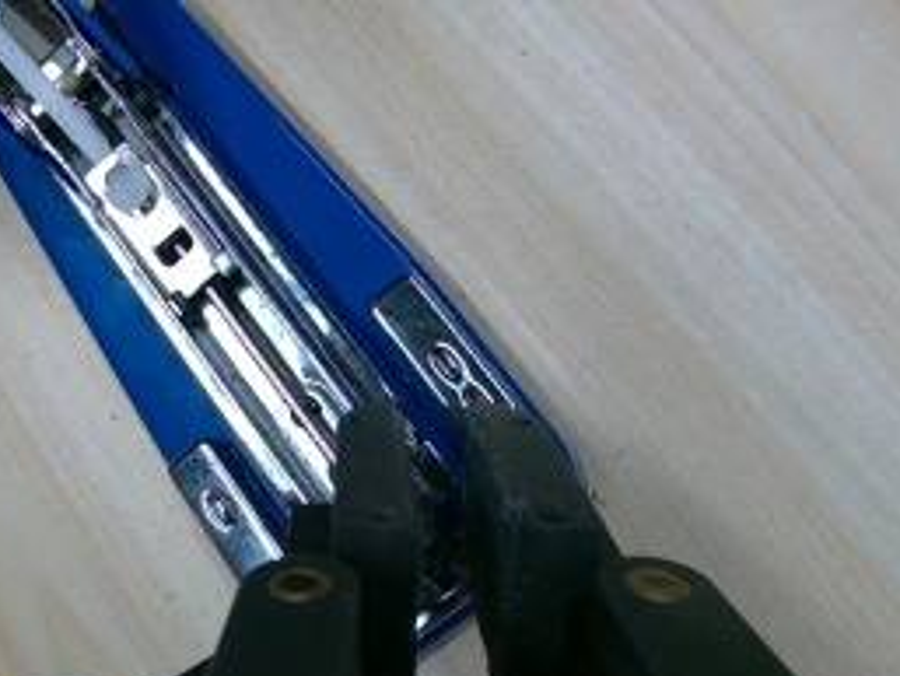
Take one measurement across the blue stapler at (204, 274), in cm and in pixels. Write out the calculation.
Real size ~ 5.5 cm
Edges: (105, 355), (331, 172)
Size in the image = sqrt((331 - 105)**2 + (355 - 172)**2) = 291 px
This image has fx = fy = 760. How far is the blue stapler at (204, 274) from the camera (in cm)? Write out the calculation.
Depth = focal length * real size / size in the image = 760 * 5.5 / 291 = 14.4 cm
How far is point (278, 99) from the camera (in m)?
0.15
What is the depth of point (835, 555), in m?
0.12
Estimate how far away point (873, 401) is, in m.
0.12
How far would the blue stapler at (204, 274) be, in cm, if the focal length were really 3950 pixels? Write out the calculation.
Depth = focal length * real size / size in the image = 3950 * 5.5 / 291 = 74.7 cm
